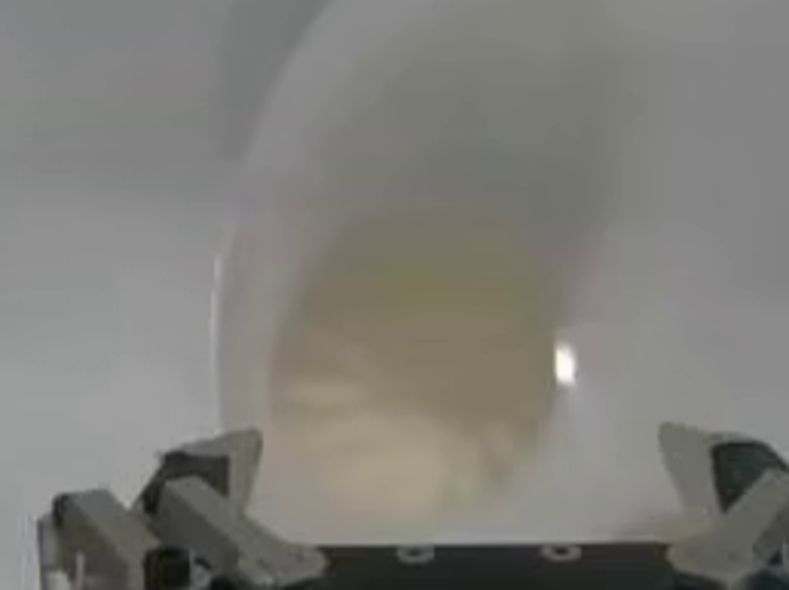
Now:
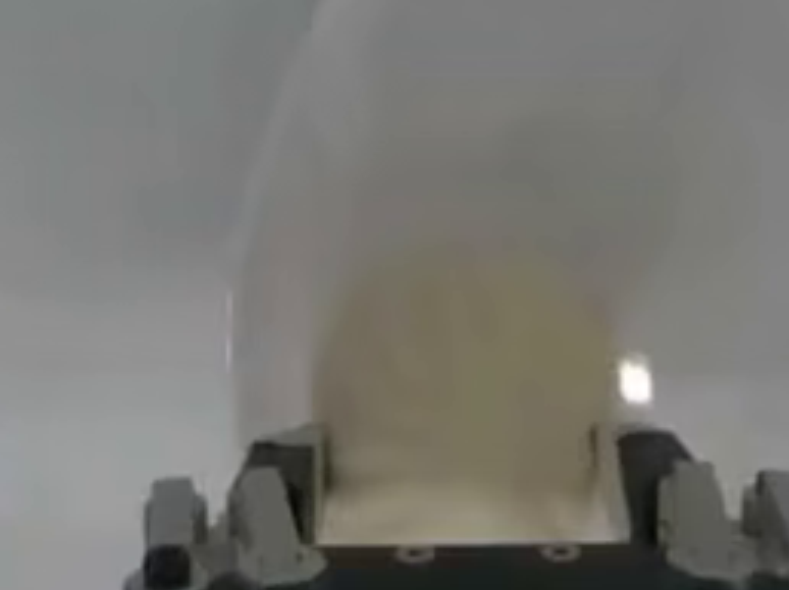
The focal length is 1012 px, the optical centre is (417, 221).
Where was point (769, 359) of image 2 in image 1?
[673, 340]
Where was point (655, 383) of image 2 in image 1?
[579, 361]
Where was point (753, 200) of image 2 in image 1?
[671, 206]
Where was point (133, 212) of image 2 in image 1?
[136, 175]
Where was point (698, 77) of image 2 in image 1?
[634, 100]
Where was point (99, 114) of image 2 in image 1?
[113, 87]
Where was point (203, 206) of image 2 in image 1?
[199, 175]
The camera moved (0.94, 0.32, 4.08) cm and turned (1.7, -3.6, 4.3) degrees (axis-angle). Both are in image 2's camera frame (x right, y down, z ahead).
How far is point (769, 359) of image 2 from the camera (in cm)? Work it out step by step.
In image 1: (673, 340)
Lens distortion: small
Without the rotation = (673, 340) rotated by (-1.7, 3.6, -4.3) degrees = (752, 351)
Parallax in x = 752 - 769 = -17 px
Pixels from centre = 752 - 417 = 335 px
Depth = (focal length × move right - pixels from centre × move ahead) / parallax = (1012 × 0.94 - 335 × 4.08) / (-17) = (951.28 - 1366.8) / (-17) = -415.52 / (-17) = 24.4 cm
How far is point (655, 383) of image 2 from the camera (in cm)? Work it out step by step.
In image 1: (579, 361)
Lens distortion: small
Without the rotation = (579, 361) rotated by (-1.7, 3.6, -4.3) degrees = (657, 378)
Parallax in y = 378 - 383 = -5 px, too small to triangulate
Depth ≈ 25.1 cm
